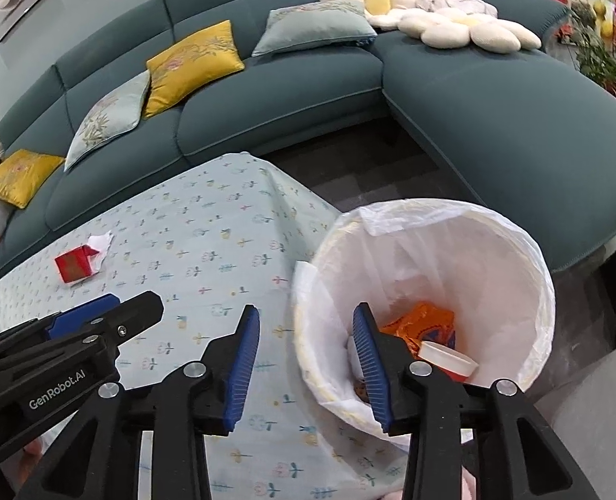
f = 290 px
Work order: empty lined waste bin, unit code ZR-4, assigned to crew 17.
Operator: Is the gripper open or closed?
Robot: It is open.
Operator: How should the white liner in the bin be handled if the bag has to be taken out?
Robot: Gather the liner's edges together at the top before lifting, so that nothing inside spills.
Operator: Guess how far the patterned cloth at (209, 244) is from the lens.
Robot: Close to 389 millimetres.
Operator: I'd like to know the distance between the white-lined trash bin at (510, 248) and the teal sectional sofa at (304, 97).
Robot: approx 754 millimetres
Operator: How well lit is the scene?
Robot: The scene is evenly and fairly brightly lit, so the main objects are easy to make out.
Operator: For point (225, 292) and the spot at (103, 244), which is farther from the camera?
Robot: The more distant is the spot at (103, 244).
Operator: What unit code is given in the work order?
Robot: ZR-4
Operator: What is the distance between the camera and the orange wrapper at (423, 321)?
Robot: Its depth is about 412 millimetres.
